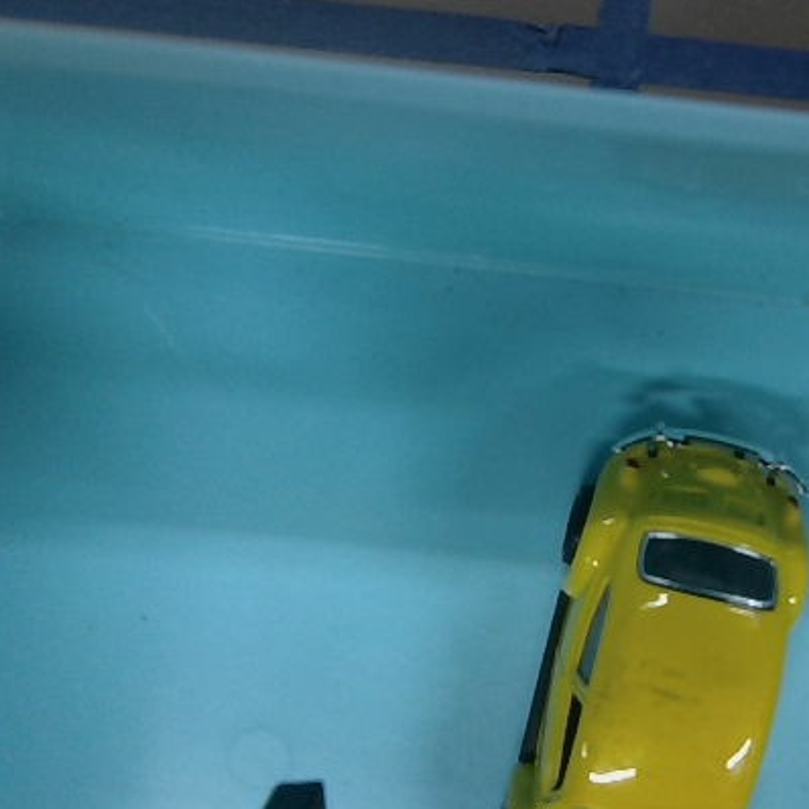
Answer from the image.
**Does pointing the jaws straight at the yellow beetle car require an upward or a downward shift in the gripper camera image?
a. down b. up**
b.

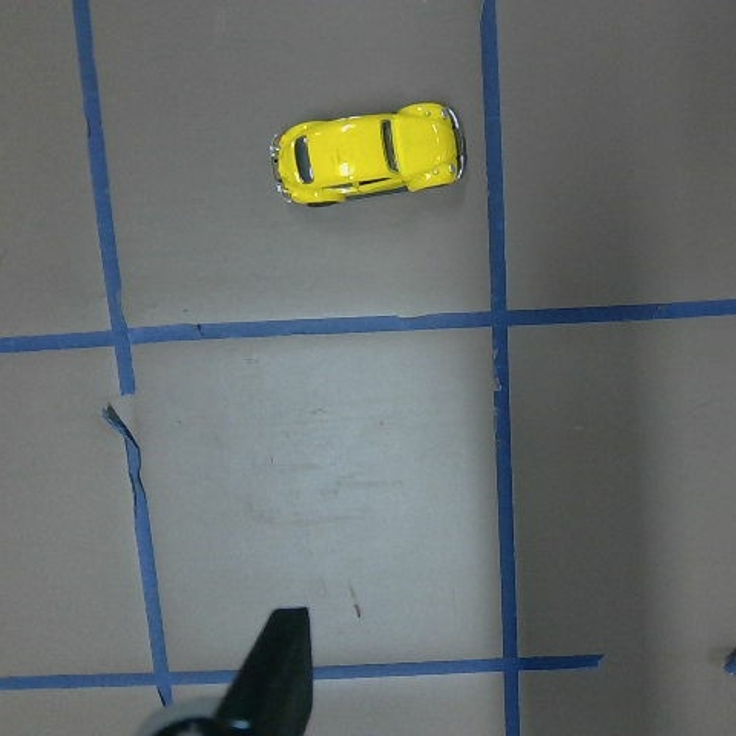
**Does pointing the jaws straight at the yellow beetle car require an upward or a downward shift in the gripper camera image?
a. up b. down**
a.

